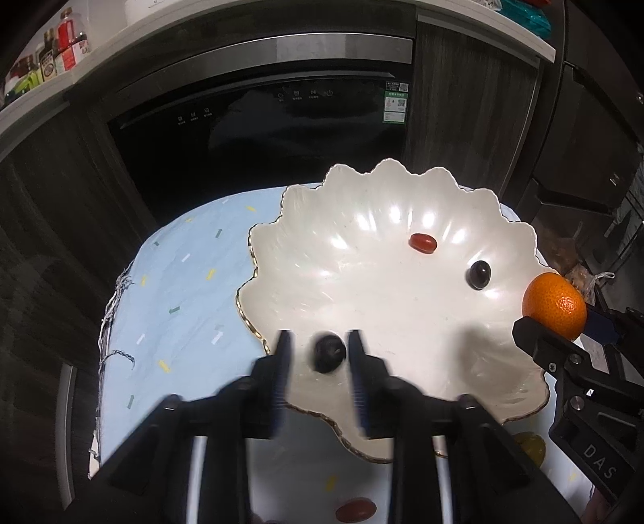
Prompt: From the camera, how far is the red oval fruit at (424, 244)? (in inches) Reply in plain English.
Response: From the lens, the red oval fruit at (424, 244) is about 9.6 inches away.

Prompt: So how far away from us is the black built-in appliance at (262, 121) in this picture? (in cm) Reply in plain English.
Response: The black built-in appliance at (262, 121) sits 37.1 centimetres from the camera.

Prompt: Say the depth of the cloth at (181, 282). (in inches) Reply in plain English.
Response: From the viewpoint of this photo, the cloth at (181, 282) is 9.9 inches away.

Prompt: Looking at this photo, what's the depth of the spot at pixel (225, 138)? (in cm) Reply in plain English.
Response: Looking through the camera, the spot at pixel (225, 138) is about 38.7 centimetres away.

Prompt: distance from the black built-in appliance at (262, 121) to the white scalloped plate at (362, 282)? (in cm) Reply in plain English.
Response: The straight-line distance between the black built-in appliance at (262, 121) and the white scalloped plate at (362, 282) is 33.8 centimetres.

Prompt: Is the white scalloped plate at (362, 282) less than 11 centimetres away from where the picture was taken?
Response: No

